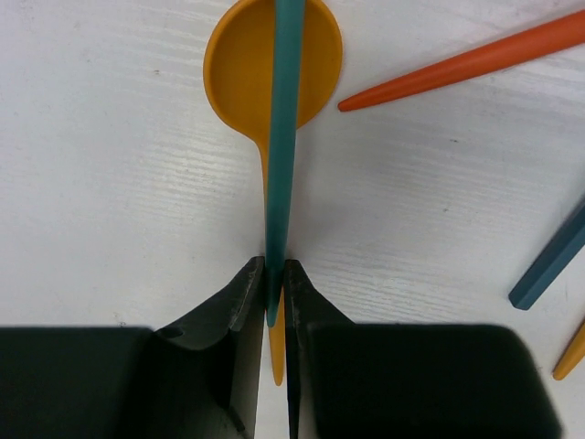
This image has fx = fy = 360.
What's nearer the camera in this picture, the point at 505,240 or the point at 352,389?
Answer:
the point at 352,389
Check which of the point at 384,191 and the point at 420,288 is farther from the camera.
Answer:
the point at 420,288
What depth would a depth sensor at the camera report for the point at 255,250?
Answer:
0.150 meters
Tell me how far into the scene the point at 390,187 sits, measured from the camera.
Answer:
0.131 meters
